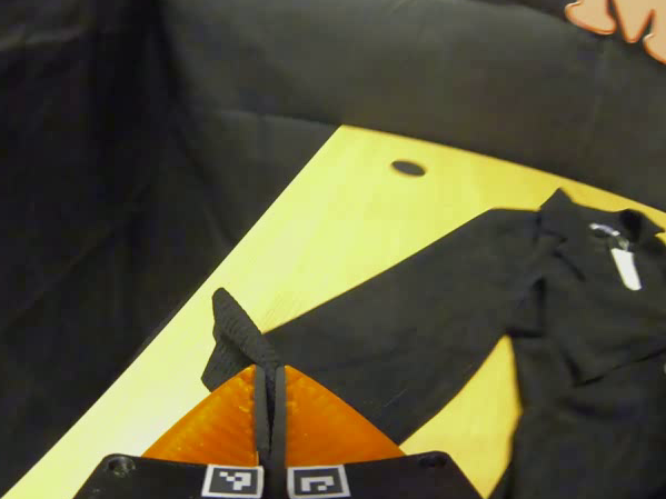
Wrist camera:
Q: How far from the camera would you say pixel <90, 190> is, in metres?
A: 0.477 m
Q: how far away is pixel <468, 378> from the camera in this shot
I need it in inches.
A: 9.2 in
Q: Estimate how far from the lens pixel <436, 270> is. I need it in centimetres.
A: 33.0 cm
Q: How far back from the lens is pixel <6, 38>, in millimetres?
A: 200 mm
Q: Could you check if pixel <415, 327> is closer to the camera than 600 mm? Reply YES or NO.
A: YES
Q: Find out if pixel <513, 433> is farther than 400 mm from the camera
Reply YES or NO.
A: NO
